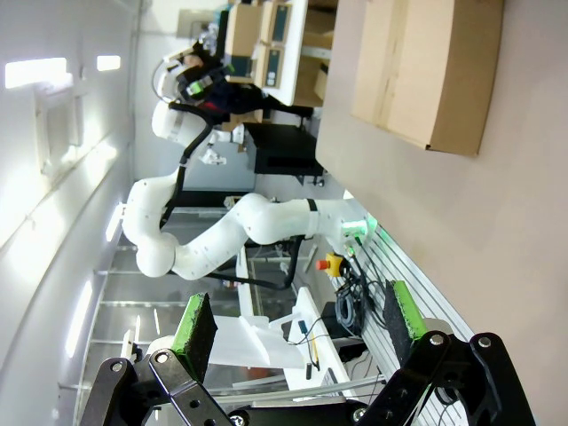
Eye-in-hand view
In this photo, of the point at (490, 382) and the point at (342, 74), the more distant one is the point at (342, 74).
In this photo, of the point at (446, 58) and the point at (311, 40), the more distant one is the point at (311, 40).
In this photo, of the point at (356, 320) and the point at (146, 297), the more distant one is the point at (146, 297).
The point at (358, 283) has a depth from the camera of 102.6 cm.
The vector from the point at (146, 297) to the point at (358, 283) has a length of 332.6 cm.
